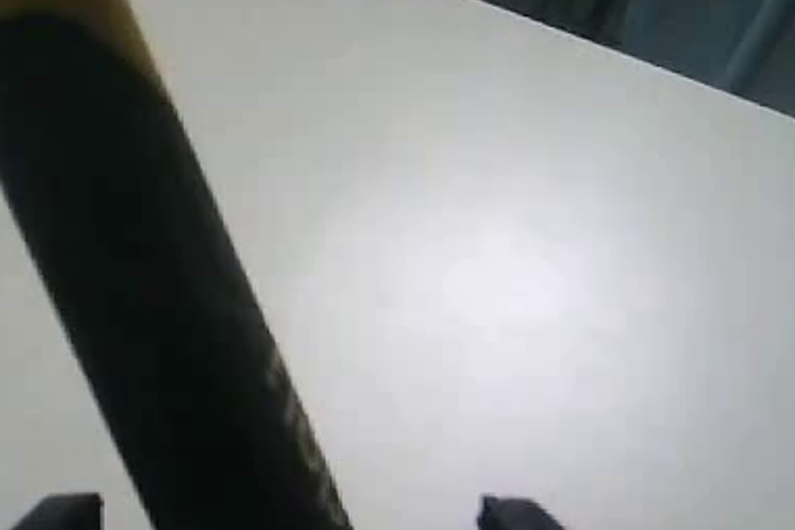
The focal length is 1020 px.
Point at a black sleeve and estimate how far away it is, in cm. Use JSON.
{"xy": [190, 384], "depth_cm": 8.7}
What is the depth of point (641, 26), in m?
1.533
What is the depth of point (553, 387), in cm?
43.6
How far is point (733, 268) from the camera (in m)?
0.521
